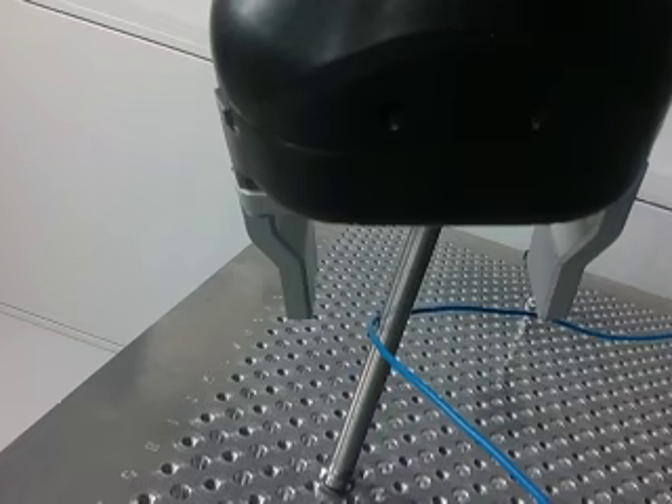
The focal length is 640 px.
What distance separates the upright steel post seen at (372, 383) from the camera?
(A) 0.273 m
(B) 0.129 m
(A) 0.273 m
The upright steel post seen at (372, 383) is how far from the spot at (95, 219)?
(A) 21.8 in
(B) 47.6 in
(B) 47.6 in
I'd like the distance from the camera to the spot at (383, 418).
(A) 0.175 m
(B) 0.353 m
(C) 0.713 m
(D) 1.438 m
(B) 0.353 m
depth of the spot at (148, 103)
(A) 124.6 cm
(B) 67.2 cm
(A) 124.6 cm
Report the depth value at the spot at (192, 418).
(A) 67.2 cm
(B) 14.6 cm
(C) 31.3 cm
(C) 31.3 cm
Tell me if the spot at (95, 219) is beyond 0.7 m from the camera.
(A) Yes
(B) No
(A) Yes
